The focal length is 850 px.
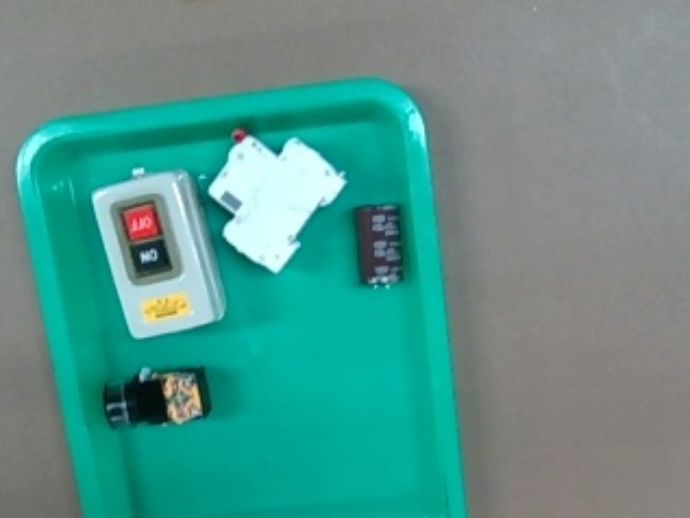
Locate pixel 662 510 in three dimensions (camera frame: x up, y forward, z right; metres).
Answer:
(-0.180, 0.581, 0.228)

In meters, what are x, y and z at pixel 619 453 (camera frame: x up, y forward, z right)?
(-0.137, 0.578, 0.194)

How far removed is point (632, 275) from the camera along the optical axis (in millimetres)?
567

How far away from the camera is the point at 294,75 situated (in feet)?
1.855

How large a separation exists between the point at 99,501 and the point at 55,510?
56 millimetres

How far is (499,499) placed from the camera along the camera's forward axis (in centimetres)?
58.5

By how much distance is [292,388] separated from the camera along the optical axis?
1.919ft

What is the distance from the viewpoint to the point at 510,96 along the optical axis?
560mm

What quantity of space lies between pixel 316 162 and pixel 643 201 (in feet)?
0.713

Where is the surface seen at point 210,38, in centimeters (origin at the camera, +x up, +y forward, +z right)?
(14.0, 56.6, -8.6)

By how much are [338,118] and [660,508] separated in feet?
1.157

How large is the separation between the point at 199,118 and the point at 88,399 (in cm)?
20.0

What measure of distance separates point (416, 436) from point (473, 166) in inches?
7.41

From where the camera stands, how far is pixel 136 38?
0.568 m

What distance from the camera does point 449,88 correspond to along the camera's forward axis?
56.1 centimetres

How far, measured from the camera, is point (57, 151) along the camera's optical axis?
0.557 meters

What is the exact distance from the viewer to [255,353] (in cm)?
58.4

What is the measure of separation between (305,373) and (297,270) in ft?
0.234
